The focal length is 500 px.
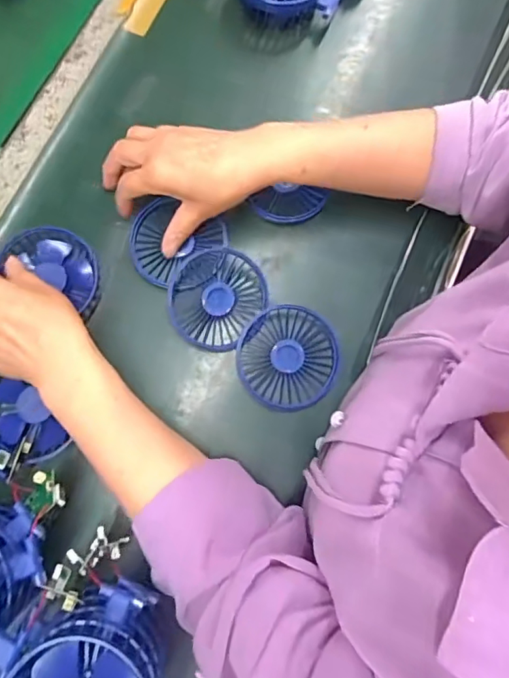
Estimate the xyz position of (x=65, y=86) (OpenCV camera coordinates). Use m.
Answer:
(-0.190, -0.254, 0.457)

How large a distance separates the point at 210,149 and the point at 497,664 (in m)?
0.35

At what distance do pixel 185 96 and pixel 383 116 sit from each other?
0.667ft

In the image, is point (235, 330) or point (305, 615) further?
point (235, 330)

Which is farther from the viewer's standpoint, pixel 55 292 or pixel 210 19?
pixel 210 19

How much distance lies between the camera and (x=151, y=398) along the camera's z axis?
0.44 metres

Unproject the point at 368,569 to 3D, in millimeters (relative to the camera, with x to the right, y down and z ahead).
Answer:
(49, 101, 243)

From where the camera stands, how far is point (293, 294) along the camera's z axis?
0.46m

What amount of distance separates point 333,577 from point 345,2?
527mm

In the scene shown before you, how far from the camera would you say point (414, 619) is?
0.690ft

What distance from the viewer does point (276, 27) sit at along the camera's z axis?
48.9 cm

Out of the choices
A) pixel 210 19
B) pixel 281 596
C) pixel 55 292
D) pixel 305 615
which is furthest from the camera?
pixel 210 19

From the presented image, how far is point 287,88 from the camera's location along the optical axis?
1.612 ft

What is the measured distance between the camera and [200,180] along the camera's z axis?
1.254 ft

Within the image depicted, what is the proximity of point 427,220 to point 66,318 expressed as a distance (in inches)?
12.99

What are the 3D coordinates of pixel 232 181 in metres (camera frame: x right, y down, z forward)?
(-0.020, -0.129, 0.383)

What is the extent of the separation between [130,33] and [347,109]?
232 millimetres

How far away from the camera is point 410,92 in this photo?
0.49 meters

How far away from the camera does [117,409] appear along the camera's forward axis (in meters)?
0.35

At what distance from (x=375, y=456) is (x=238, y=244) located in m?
0.24

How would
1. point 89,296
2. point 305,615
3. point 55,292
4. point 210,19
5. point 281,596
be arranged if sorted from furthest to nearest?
1. point 210,19
2. point 89,296
3. point 55,292
4. point 281,596
5. point 305,615

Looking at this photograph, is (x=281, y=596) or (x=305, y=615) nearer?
(x=305, y=615)

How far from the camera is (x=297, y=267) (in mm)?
463
